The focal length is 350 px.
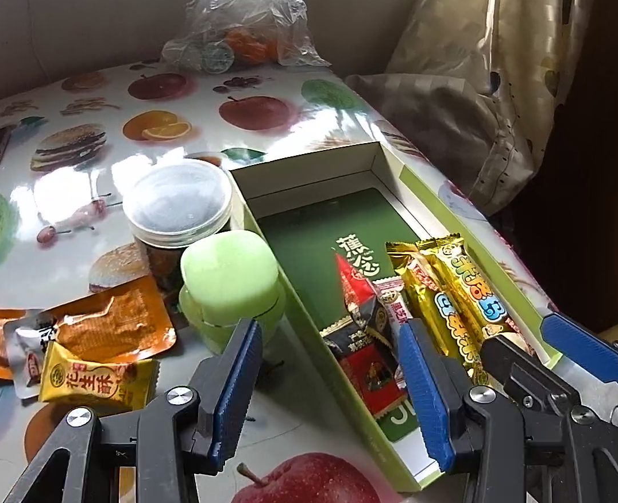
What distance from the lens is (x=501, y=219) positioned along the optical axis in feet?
2.32

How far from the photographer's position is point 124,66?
439 mm

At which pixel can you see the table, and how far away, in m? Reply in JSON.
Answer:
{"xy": [43, 208], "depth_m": 0.251}

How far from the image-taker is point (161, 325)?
0.682 ft

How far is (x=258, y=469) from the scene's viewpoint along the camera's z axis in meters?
0.17

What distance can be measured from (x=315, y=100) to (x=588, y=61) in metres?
0.64

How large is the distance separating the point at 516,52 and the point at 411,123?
9.81 inches

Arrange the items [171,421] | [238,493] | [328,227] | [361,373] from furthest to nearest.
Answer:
[328,227], [361,373], [238,493], [171,421]

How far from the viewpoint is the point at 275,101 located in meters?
0.41

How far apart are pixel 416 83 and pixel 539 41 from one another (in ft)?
0.85

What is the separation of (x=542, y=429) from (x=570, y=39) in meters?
0.69

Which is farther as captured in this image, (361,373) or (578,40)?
(578,40)

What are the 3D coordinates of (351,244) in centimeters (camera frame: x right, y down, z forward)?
(3.2, -0.5, 27.1)

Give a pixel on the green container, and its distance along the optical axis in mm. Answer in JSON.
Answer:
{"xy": [232, 289], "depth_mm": 163}

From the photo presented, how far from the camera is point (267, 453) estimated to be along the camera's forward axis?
17.3 centimetres

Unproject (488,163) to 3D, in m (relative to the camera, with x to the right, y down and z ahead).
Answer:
(0.334, -0.163, 0.585)

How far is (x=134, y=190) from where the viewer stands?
0.654 feet

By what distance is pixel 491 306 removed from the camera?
199mm

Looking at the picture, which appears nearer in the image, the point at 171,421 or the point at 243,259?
the point at 171,421
